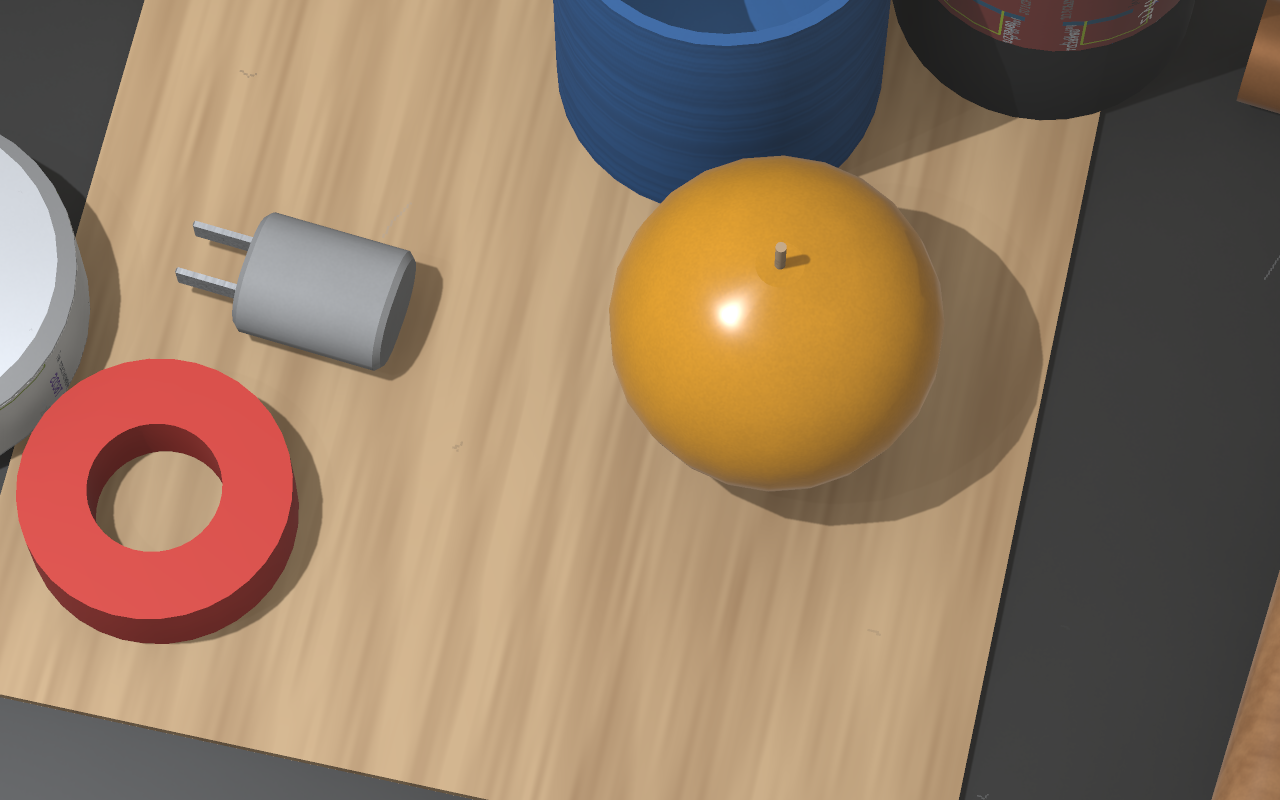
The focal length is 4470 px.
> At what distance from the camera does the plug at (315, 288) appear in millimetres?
The camera depth at the plug at (315, 288) is 1061mm.
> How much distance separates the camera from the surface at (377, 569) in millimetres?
Along the camera's viewing axis, the surface at (377, 569) is 1063mm out.
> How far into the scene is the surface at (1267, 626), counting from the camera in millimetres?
Relative to the camera, the surface at (1267, 626) sits at a depth of 1041mm.
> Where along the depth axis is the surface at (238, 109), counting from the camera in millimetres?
The distance between the camera and the surface at (238, 109) comes out to 1105mm.
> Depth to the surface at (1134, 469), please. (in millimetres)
From the viewpoint of this photo, the surface at (1134, 469) is 1073mm away.
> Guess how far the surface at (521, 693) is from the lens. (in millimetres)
The distance between the camera and the surface at (521, 693) comes out to 1051mm.
